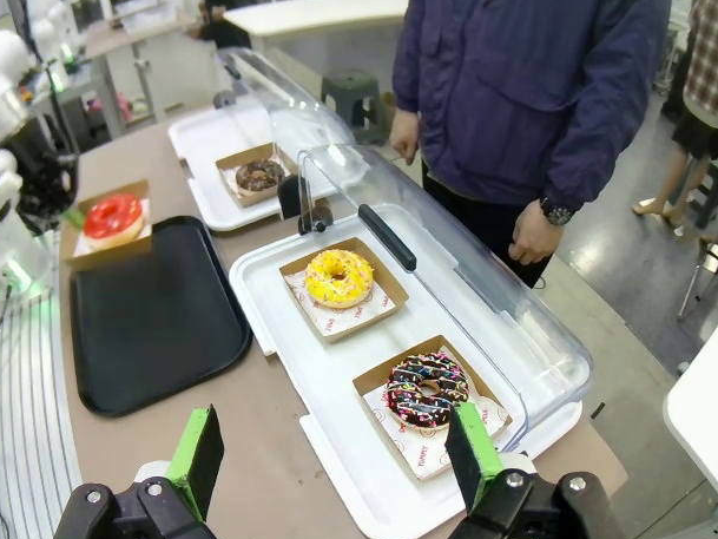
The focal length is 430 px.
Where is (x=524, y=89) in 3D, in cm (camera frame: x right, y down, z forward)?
(23.6, -26.0, 54.6)

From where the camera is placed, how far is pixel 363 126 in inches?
103.51

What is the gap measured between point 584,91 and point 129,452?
2.485 feet

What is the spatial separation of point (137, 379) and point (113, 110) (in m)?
1.85

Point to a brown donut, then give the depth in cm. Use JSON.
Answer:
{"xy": [261, 176], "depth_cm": 76.3}

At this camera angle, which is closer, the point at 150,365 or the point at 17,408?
the point at 150,365

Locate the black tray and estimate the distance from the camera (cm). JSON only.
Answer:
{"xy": [150, 324], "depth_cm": 57.2}

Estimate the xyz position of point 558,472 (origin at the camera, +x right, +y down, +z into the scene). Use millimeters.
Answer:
(230, 233, 419)

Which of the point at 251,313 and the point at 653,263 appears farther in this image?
the point at 653,263

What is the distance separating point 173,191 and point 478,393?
672 mm

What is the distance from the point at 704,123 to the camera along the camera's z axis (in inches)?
58.60

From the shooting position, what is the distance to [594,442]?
0.44 m

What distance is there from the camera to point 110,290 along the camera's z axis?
0.62 metres

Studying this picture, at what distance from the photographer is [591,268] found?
1.81m

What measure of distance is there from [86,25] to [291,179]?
113.03 inches

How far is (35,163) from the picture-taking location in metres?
0.43

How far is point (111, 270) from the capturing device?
0.65 meters

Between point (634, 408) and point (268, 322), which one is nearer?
point (268, 322)

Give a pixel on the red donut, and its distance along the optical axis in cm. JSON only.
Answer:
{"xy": [111, 216], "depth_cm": 51.4}

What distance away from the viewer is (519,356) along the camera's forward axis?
0.38m
